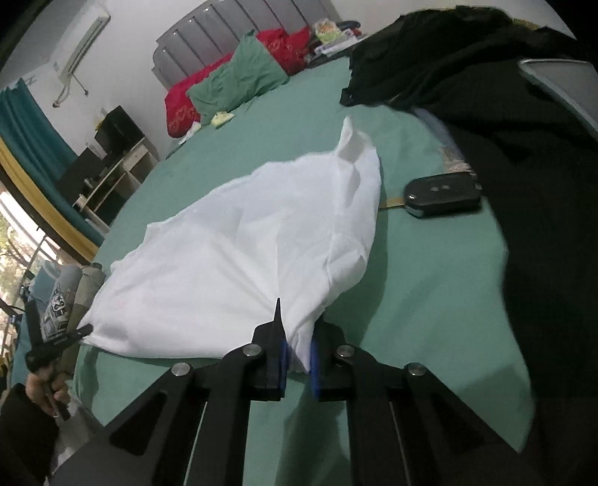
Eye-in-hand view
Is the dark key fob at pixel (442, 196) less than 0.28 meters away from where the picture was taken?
Yes.
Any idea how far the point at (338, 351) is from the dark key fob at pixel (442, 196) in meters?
~0.138 meters.
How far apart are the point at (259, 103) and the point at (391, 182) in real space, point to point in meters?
~0.780 meters.
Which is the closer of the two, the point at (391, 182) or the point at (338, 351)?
The point at (338, 351).
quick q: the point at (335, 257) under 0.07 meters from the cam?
No.
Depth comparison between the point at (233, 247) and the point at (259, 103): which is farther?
The point at (259, 103).
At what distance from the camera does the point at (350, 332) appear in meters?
~0.135 meters.
